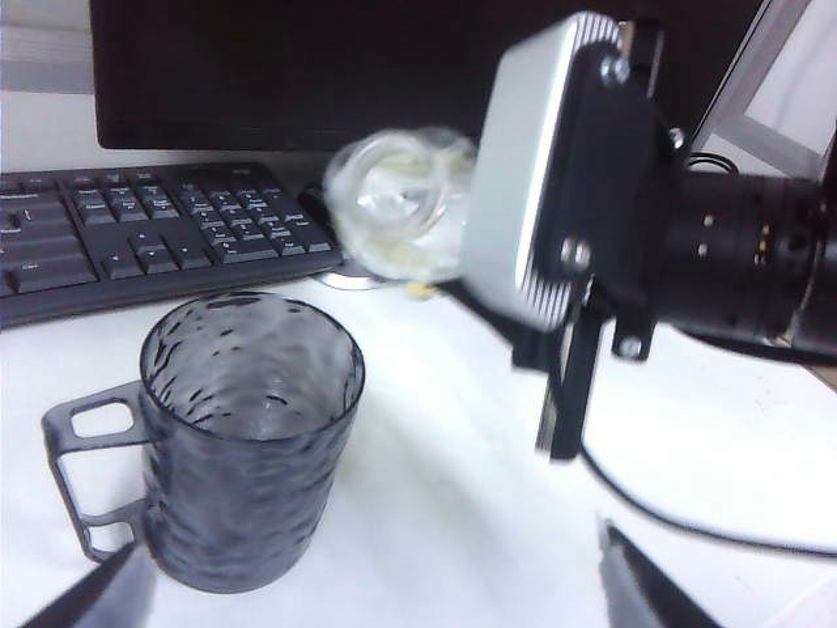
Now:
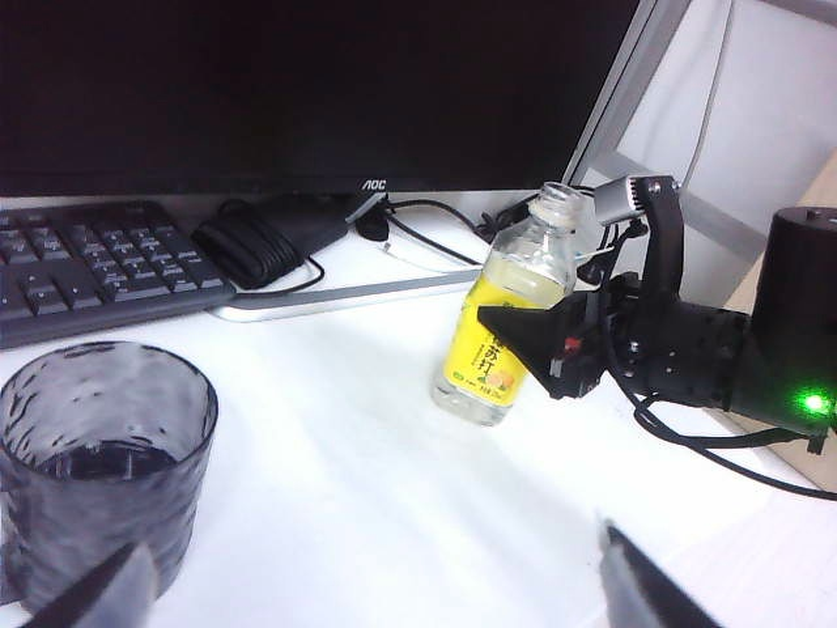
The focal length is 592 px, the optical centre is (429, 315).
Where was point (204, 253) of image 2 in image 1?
[311, 216]
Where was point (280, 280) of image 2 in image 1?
hidden
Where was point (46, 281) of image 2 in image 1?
[156, 240]
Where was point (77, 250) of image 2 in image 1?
[186, 210]
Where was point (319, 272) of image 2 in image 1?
hidden
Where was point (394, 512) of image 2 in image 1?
[521, 497]
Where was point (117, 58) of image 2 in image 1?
out of view
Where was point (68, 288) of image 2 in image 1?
[178, 247]
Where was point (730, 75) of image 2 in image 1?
out of view
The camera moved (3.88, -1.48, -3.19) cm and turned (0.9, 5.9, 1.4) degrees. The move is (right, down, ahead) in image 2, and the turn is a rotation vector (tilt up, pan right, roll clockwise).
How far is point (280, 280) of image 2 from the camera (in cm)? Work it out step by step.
Same point in image 1: hidden, so can't triangulate
Depth: about 49.0 cm
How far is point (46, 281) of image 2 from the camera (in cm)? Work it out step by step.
Same point in image 1: (156, 240)
Lens distortion: small
Without the rotation = (156, 240) rotated by (-0.9, -5.9, -1.4) degrees = (77, 253)
Parallax in x = 77 - 46 = 31 px
Pixels from centre = 77 - 429 = -352 px
Depth = (focal length * move right - pixels from centre * move ahead) / parallax = (592 * 3.88 - (-352) * (-3.19)) / 31 = (2296.96 - 1122.88) / 31 = 1174.08 / 31 = 37.9 cm
